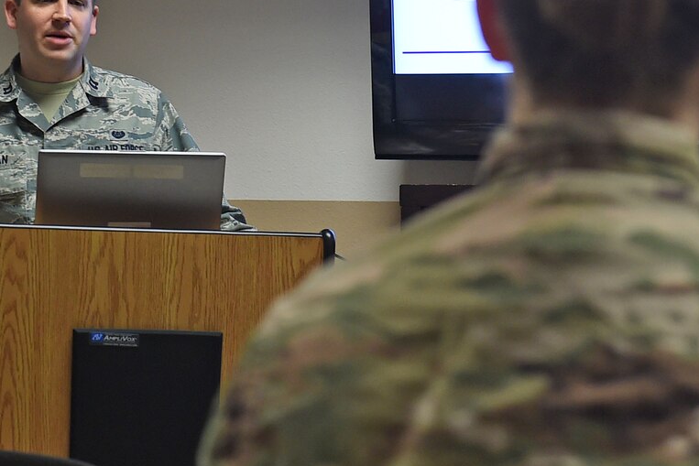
Q: Which sits further from the lens, the spot at pixel x=157, y=8 or the laptop computer?
A: the spot at pixel x=157, y=8
Q: What's the distance from my viewpoint to the spot at pixel x=420, y=294 (m)?
A: around 2.71m
Q: How far away from the viewer does the spot at pixel x=133, y=287 sit (m)?
A: around 4.43m
Q: Report the depth value at the spot at pixel x=180, y=277. Report lengths in m.
A: around 4.44m
Q: Distance, the spot at pixel x=420, y=294 to the spot at pixel x=157, y=8 (m)?
A: around 3.55m
Q: Between the laptop computer @ x=130, y=189 and the spot at pixel x=180, y=277, what's the distance (m)?
A: around 0.22m
